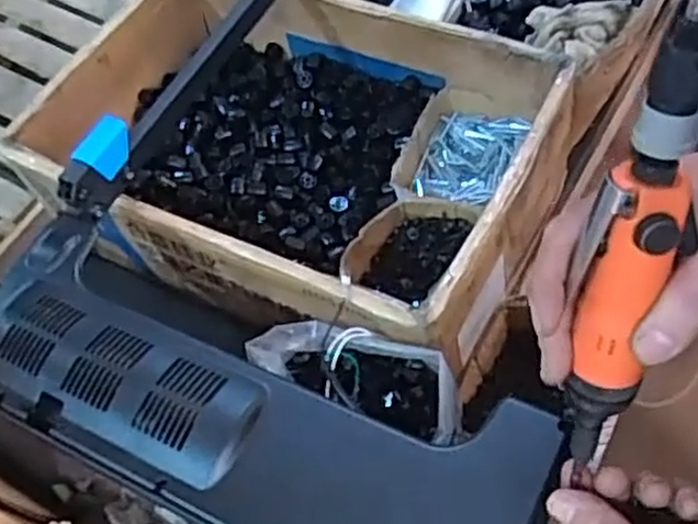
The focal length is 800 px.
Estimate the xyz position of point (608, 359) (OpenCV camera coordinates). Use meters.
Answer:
(0.130, 0.049, 0.397)

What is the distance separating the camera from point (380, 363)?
69.0 centimetres

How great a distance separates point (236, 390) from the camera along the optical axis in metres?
0.593

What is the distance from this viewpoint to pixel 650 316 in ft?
1.241

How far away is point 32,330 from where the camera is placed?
2.140 ft

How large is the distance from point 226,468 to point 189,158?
487mm

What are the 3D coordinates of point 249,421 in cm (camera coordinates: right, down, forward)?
(-7.2, 11.5, 58.8)

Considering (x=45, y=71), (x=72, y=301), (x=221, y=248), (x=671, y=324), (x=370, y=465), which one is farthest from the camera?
(x=45, y=71)

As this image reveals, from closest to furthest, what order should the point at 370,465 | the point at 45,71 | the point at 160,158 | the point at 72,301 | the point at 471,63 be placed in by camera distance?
the point at 370,465 < the point at 72,301 < the point at 471,63 < the point at 160,158 < the point at 45,71

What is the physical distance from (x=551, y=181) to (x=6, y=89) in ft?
5.499

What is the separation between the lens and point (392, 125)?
0.926m

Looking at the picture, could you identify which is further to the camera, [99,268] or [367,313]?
[99,268]

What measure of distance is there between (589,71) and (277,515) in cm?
56.0

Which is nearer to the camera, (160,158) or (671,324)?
(671,324)

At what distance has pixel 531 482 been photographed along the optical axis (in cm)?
52.5

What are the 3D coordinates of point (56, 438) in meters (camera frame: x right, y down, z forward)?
(-0.219, 0.133, 0.619)

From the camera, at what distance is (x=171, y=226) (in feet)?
2.500

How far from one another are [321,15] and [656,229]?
66.7 cm

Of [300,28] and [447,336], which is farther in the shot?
[300,28]

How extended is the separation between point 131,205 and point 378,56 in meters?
0.342

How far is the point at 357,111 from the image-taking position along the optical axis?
94.7 cm

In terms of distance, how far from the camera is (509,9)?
3.327ft

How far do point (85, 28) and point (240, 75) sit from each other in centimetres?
137.1
